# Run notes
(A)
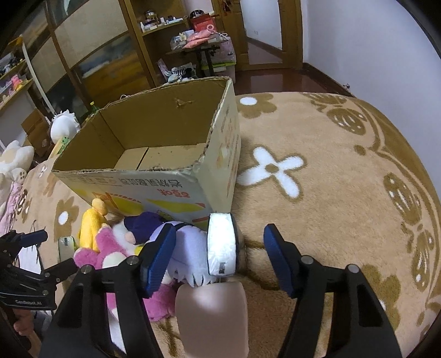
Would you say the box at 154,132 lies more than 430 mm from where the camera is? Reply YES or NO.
NO

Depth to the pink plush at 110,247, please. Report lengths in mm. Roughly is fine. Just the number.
137

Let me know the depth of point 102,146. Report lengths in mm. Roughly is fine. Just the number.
254

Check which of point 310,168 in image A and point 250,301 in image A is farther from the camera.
point 310,168 in image A

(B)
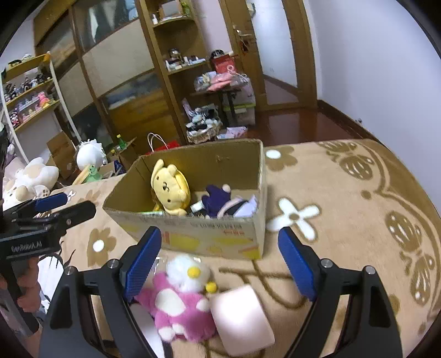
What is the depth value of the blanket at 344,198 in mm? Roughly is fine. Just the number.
244

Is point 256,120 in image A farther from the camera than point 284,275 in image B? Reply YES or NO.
YES

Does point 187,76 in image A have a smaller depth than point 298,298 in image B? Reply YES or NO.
NO

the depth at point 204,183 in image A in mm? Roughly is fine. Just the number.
112

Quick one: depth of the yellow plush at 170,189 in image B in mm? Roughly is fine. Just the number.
294

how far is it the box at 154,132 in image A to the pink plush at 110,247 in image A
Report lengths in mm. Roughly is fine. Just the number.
197

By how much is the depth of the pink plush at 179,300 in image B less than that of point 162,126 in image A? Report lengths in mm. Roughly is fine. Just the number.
86

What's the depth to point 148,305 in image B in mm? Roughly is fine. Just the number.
161

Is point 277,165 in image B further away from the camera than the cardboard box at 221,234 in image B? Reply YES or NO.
YES

